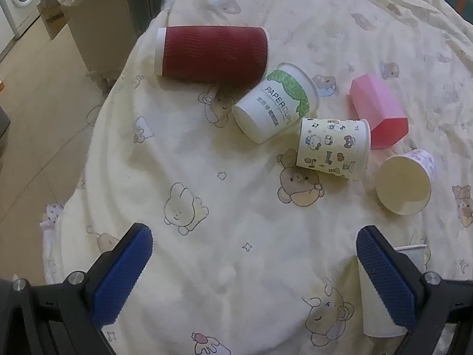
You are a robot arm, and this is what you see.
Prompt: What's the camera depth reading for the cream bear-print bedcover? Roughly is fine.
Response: 7 inches.

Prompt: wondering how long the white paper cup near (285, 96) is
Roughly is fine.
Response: 4 inches.

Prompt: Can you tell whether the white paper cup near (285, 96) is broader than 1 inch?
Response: Yes.

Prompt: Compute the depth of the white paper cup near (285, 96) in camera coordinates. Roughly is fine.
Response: 10 inches.

